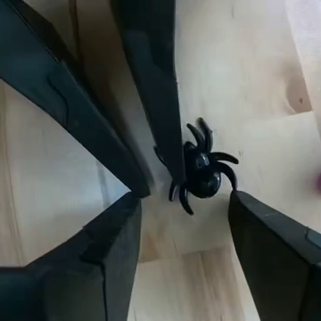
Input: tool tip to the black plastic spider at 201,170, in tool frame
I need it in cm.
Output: right: 0.4 / up: 1.4 / forward: 0.3
